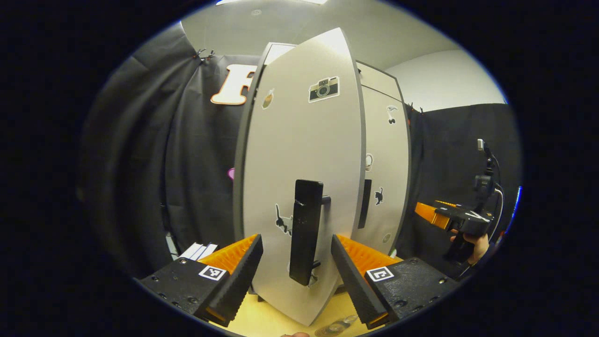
Input: does pixel (291, 172) sit further than 0.1 m away from the lens
Output: Yes
Input: does pixel (237, 227) sit further than 0.1 m away from the lens
Output: Yes
Input: does pixel (233, 236) sit further than 1 m away from the lens
Output: No
Input: does pixel (205, 161) sit further than 0.2 m away from the lens
Output: Yes
Input: does pixel (391, 196) sit further than 0.91 m away from the lens
Output: No
Input: does pixel (288, 134) sit further than 0.1 m away from the lens
Output: Yes
Input: Depth reading at pixel (221, 150)?
Output: 0.578 m
